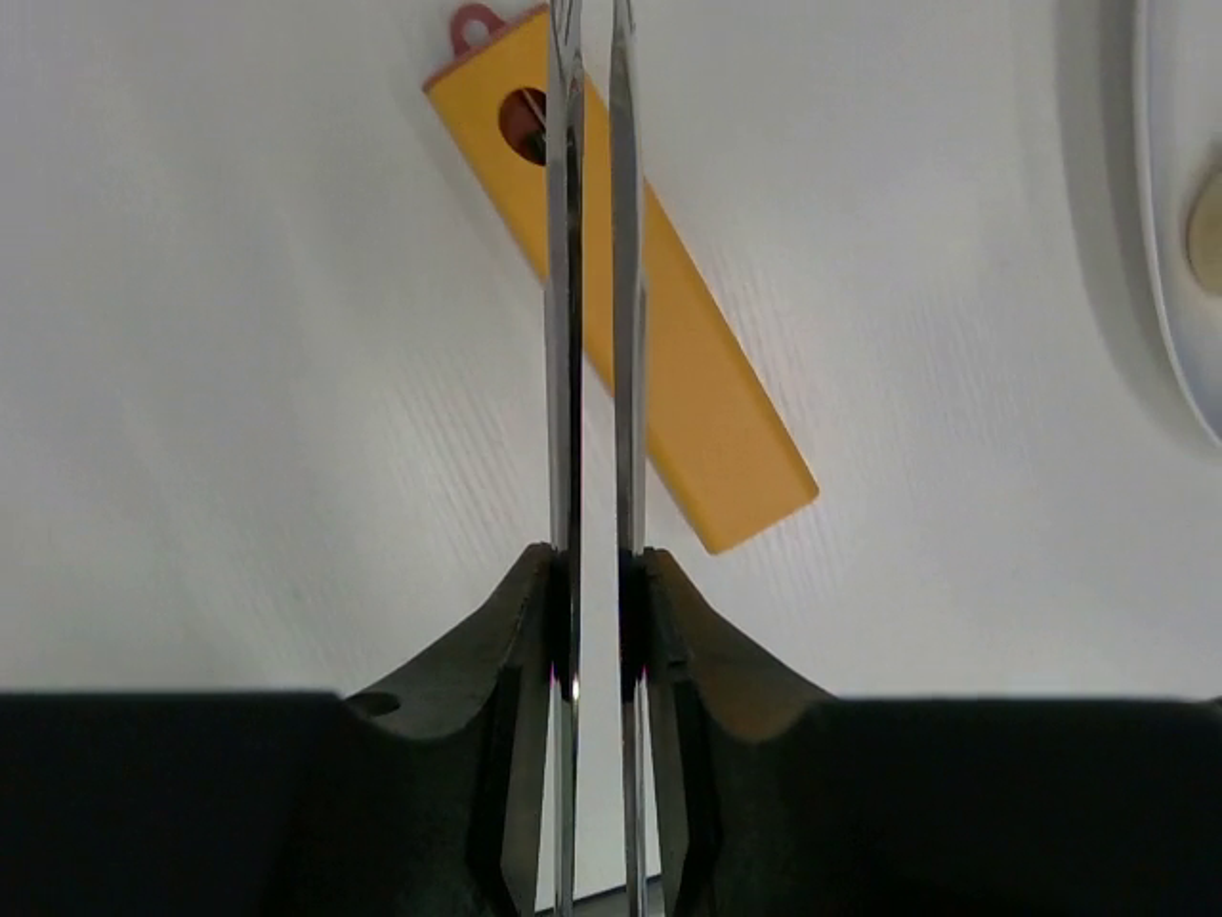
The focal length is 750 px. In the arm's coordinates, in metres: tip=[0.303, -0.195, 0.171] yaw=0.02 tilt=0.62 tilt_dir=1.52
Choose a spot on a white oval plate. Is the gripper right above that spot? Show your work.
White oval plate: pixel (1177, 52)
Going straight down, the gripper lands at: (588, 418)
Gap right in the image: about 0.212 m
Gap up in the image: about 0.138 m
Image right, in the arm's axes = (cos(yaw), sin(yaw)) = (cos(0.02), sin(0.02)) = (1.000, 0.020)
Image up, in the arm's axes = (-sin(yaw), cos(yaw)) = (-0.020, 1.000)
Move = gap right * image right + gap up * image up = 0.212 * (1.000, 0.020) + 0.138 * (-0.020, 1.000) = (0.209, 0.142) m
Target = tip + move = (0.303, -0.195) + (0.209, 0.142) = (0.512, -0.053) m
Distance to move = sqrt(0.209^2 + 0.142^2) = 0.253 m
Lined up (within 0.02 m)? 0.253 >= 0.02, so no
